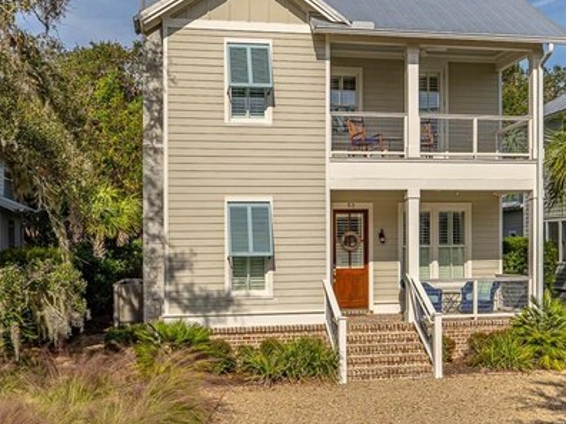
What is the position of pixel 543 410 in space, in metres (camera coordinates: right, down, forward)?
(3.58, 2.72, 10.22)

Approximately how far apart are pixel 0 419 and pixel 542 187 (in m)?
11.3

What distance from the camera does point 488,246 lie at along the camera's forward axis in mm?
16587

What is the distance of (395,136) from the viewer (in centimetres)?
1582

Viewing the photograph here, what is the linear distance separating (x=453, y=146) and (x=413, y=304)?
410cm

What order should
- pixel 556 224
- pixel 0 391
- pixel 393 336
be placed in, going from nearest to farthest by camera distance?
pixel 0 391, pixel 393 336, pixel 556 224

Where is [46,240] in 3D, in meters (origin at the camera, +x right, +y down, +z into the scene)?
(-7.98, 0.95, 25.97)

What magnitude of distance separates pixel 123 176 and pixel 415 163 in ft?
44.2

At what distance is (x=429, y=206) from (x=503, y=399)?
20.4ft

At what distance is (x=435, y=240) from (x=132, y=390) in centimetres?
912

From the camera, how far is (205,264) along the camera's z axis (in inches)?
549

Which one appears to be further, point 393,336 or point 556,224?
point 556,224

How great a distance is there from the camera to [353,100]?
16027mm

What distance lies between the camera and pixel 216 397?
1109cm

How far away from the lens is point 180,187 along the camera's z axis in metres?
13.9

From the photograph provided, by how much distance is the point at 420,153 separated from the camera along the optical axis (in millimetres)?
14889

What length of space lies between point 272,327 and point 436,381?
331cm

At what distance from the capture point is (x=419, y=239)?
15726mm

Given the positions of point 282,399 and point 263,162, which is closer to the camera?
point 282,399

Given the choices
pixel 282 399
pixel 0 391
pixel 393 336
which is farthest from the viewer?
pixel 393 336

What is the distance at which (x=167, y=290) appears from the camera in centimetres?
1385

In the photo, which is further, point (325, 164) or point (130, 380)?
point (325, 164)

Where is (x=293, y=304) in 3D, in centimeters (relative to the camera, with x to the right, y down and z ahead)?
(21, 174, 1420)
